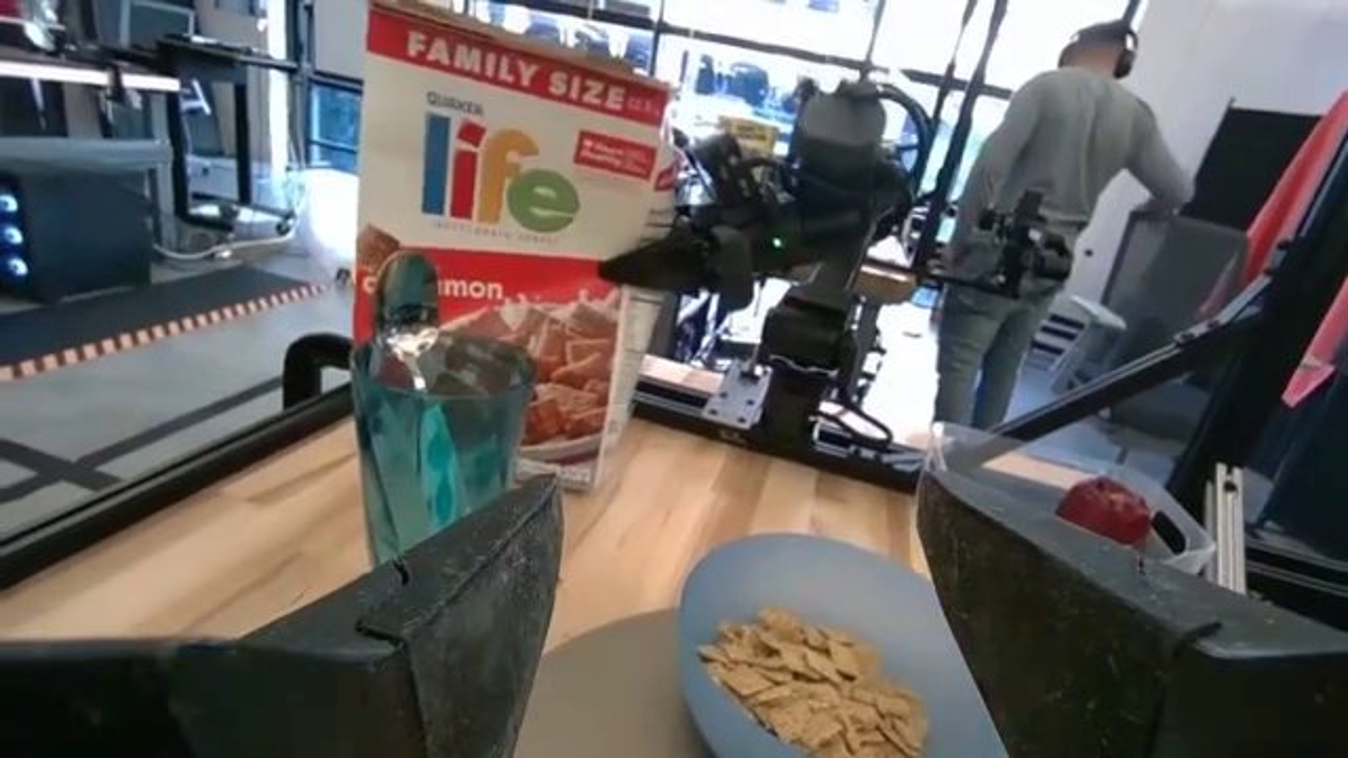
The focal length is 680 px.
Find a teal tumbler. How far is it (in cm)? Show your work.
Position in the image: (437, 422)
Opposite edges: (354, 411), (526, 401)
Span in the image = √((526 - 354)² + (411 - 401)²) = 172 px
True span ≈ 8.1 cm
Distance = focal length · true span / span in the image = 680 · 8.1 / 172 = 32.0 cm
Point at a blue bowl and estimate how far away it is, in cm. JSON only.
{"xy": [816, 577], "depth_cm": 42.5}
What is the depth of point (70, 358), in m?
2.334
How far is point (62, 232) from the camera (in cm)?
270.2
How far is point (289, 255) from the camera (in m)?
3.875
